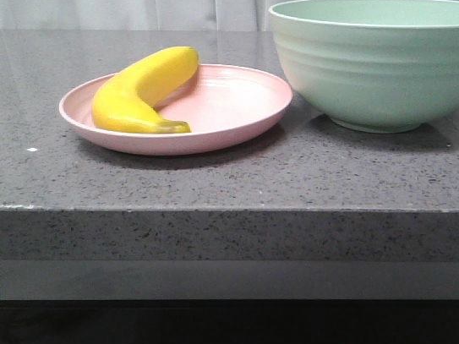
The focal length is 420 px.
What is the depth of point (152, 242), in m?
0.260
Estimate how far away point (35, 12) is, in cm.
82.8
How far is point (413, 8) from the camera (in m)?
0.432
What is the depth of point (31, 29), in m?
0.843
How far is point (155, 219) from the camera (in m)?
0.252
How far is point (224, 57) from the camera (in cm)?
85.3
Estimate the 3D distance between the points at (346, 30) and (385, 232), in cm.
13.3
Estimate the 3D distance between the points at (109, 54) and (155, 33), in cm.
11.1
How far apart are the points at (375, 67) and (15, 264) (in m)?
0.285
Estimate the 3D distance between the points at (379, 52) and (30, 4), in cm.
80.3
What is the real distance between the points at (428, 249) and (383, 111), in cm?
10.2
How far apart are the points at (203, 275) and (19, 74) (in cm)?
79.4
